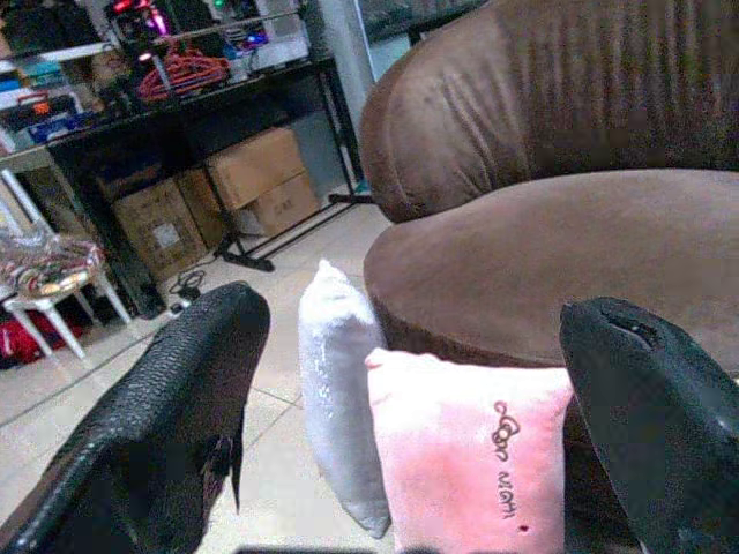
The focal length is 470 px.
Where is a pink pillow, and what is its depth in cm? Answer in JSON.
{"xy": [468, 435], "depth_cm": 52.6}
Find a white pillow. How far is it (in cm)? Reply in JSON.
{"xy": [337, 326], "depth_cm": 68.4}
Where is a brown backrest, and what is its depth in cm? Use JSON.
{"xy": [532, 89], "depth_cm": 89.9}
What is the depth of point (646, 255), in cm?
56.5
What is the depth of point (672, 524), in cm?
6.9
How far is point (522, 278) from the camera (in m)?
0.606
